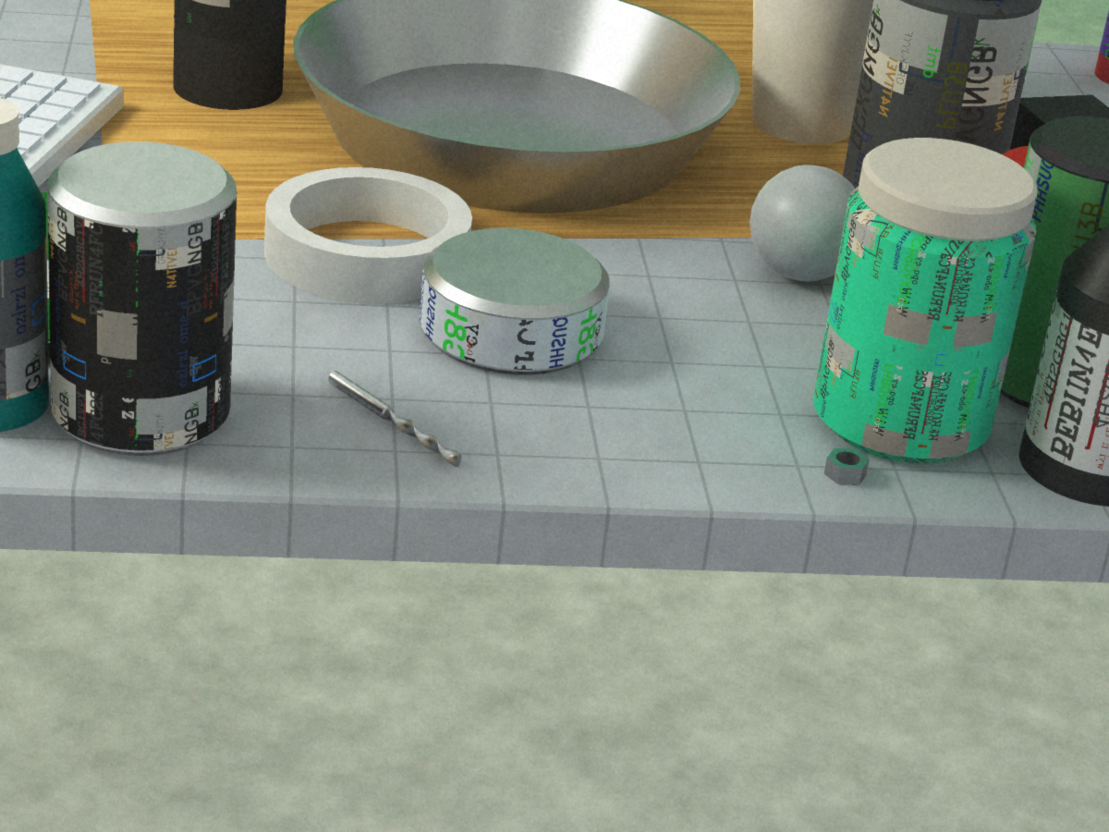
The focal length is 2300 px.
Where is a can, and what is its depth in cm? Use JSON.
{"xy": [514, 300], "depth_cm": 101.3}
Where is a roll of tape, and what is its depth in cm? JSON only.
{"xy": [359, 202], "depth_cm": 114.0}
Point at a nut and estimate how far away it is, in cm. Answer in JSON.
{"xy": [846, 466], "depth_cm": 97.1}
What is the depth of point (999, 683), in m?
2.373
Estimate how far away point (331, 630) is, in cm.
233.9
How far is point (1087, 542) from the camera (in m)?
0.969
